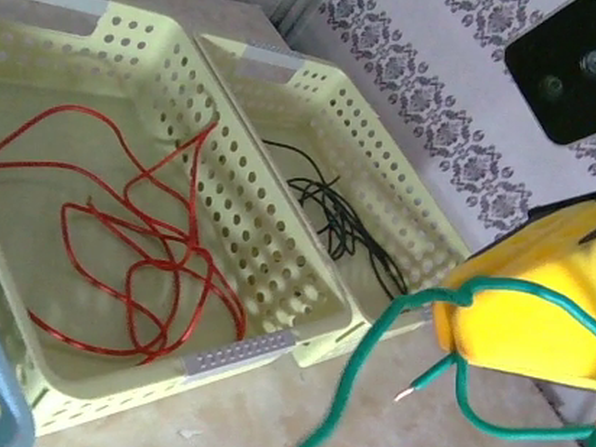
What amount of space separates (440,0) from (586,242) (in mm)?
682

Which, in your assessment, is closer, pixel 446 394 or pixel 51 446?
pixel 51 446

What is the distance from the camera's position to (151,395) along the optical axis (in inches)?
12.58

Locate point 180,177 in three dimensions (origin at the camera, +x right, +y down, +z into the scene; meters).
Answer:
(-0.097, -0.037, 0.469)

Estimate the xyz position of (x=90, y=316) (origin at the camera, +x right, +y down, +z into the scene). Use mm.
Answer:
(-126, 56, 339)

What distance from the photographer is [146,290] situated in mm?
379

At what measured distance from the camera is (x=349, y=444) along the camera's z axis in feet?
1.33

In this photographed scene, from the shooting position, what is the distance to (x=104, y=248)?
1.244ft

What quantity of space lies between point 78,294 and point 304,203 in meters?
0.28

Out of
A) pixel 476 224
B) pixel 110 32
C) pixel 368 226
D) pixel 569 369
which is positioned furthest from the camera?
pixel 476 224

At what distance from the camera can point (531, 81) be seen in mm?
199

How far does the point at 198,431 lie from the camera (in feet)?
1.11

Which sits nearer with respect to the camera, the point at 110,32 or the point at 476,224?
the point at 110,32

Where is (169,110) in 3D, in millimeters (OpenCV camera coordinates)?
(-105, -91, 471)

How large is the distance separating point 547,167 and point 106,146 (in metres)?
0.50

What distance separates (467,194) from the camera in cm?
74.5

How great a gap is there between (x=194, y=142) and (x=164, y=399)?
0.21 m

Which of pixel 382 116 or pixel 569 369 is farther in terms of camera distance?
pixel 382 116

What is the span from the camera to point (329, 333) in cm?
34.3

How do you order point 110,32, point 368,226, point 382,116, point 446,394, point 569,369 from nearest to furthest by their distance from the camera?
point 569,369, point 110,32, point 446,394, point 368,226, point 382,116

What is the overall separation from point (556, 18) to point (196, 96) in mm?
314

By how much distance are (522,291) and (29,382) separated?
20.1cm

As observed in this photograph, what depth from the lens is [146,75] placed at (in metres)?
0.48
